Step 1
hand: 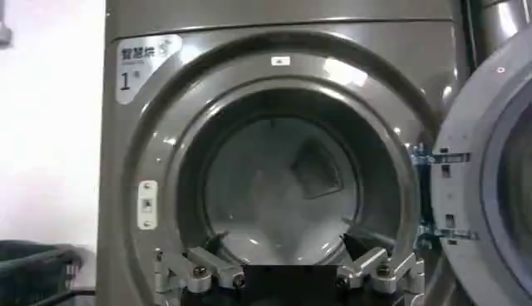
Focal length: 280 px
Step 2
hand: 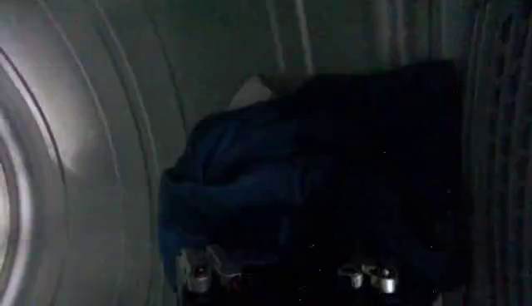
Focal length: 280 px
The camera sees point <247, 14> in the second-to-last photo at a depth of 211 mm.
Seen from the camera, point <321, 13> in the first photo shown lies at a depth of 207 mm.
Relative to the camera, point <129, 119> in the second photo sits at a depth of 234 mm.
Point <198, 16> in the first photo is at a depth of 214 mm.
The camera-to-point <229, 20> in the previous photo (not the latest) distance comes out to 211 mm.
